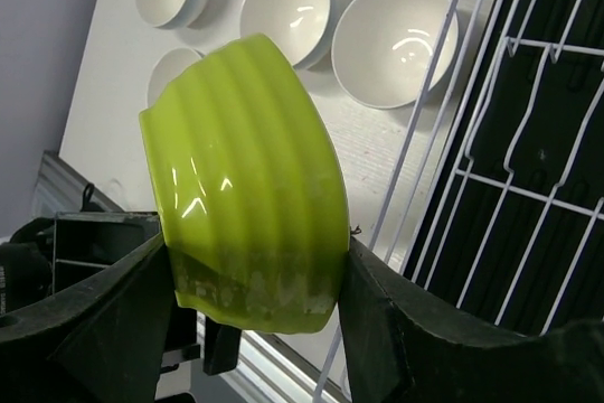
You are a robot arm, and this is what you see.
Do you have the lime green bowl in sight? True or false?
True.

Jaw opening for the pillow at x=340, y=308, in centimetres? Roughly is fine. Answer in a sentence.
I don't see the pillow anywhere in the frame.

